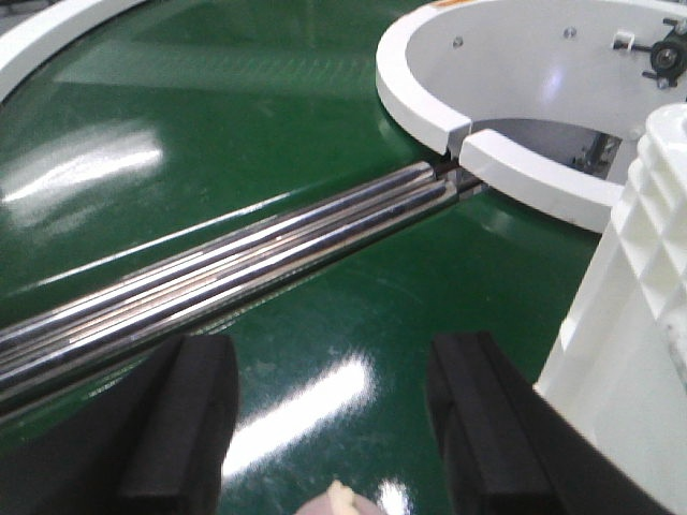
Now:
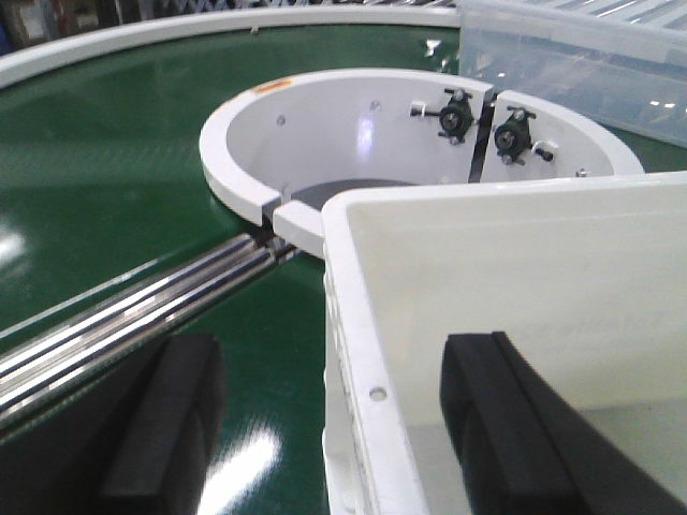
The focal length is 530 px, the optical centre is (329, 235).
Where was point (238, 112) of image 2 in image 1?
[419, 26]
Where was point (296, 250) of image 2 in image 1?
[485, 186]
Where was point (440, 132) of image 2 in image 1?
[646, 72]
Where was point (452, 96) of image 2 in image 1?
[673, 27]
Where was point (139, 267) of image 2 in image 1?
[307, 185]
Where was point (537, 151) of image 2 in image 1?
out of view
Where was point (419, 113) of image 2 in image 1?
[624, 46]
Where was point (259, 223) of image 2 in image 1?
[442, 151]
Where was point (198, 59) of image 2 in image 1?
out of view
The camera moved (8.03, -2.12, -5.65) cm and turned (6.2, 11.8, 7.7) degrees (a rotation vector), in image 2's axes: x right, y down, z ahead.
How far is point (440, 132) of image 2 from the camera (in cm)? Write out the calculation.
Match in image 1: (646, 72)
Lens distortion: small
Without the rotation = (646, 72) rotated by (-6.2, -11.8, -7.7) degrees = (489, 115)
Disparity in x = 489 - 440 = 49 px
Pixels from centre = 489 - 329 = 160 px
Depth = (focal length × move right - pixels from centre × move ahead) / disparity = (530 × 8.03 - 160 × (-5.65)) / 49 = (4255.9 - (-904)) / 49 = 5159.9 / 49 = 105.3 cm
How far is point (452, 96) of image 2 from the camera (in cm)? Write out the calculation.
Match in image 1: (673, 27)
Lens distortion: small
Without the rotation = (673, 27) rotated by (-6.2, -11.8, -7.7) degrees = (503, 76)
Disparity in x = 503 - 452 = 51 px
Pixels from centre = 503 - 329 = 174 px
Depth = (focal length × move right - pixels from centre × move ahead) / disparity = (530 × 8.03 - 174 × (-5.65)) / 51 = (4255.9 - (-983.1)) / 51 = 5239 / 51 = 102.7 cm
